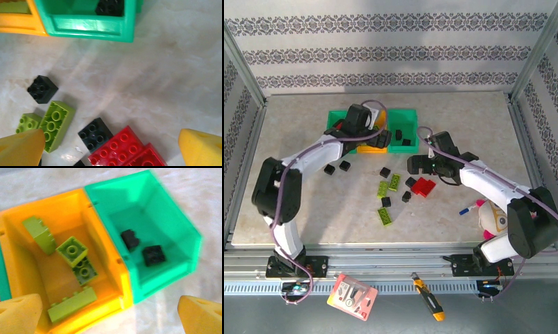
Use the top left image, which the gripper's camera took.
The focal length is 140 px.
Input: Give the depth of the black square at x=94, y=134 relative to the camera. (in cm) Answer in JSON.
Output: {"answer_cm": 17}
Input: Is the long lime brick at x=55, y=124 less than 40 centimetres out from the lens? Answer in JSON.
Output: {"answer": true}
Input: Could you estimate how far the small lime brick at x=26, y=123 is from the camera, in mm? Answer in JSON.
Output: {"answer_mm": 199}
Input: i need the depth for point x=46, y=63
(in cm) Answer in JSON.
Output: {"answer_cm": 23}
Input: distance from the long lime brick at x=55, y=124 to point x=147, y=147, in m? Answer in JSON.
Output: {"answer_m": 0.12}
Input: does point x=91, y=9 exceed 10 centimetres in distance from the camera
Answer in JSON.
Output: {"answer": true}
